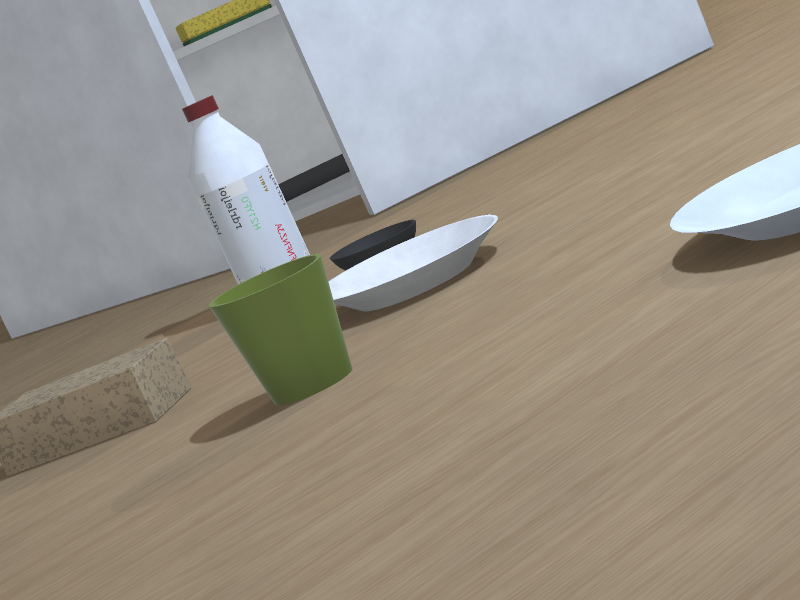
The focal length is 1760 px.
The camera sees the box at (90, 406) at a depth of 4 ft.
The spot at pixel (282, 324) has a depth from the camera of 4 ft.
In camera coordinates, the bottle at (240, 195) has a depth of 5 ft.
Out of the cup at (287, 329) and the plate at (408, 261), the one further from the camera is the plate.
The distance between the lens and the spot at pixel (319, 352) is 4 ft.
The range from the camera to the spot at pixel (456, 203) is 5 ft.
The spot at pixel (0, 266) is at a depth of 7 ft.
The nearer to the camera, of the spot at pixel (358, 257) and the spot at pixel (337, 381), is the spot at pixel (337, 381).
